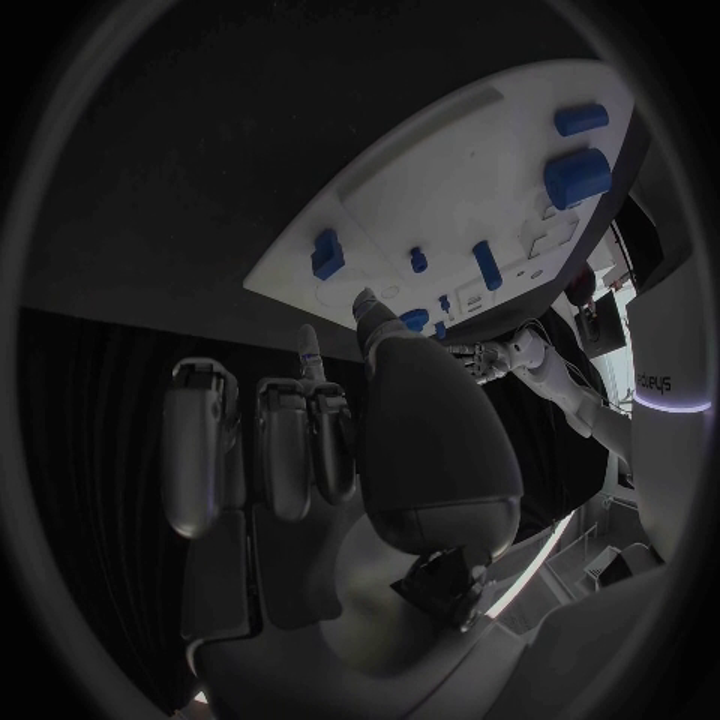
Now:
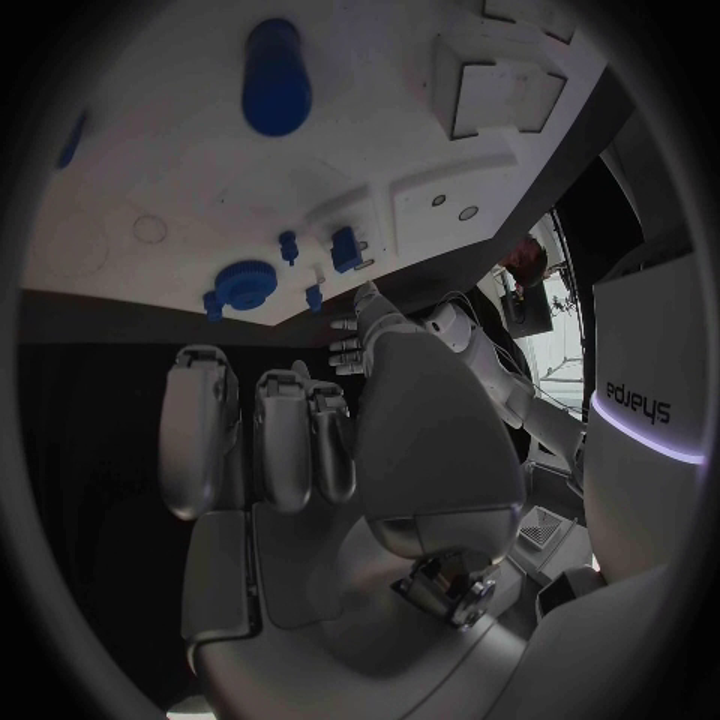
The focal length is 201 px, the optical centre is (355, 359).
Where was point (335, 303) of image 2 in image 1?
[445, 332]
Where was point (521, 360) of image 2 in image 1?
[596, 379]
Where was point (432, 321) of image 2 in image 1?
[514, 344]
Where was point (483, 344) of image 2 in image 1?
[555, 361]
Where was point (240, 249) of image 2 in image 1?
[419, 302]
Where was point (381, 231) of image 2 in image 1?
[488, 290]
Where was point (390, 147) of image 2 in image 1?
[499, 257]
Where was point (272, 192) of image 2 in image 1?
[448, 279]
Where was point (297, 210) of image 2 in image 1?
[454, 285]
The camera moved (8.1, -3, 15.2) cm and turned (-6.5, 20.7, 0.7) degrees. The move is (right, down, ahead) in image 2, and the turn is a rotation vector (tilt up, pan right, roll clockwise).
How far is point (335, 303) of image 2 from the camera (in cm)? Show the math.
Match in image 1: (445, 332)
Lens distortion: too large to triangulate
Depth by eye ≈ 35.6 cm
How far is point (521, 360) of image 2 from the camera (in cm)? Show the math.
Match in image 1: (596, 379)
Lens distortion: too large to triangulate
Depth by eye ≈ 108.2 cm
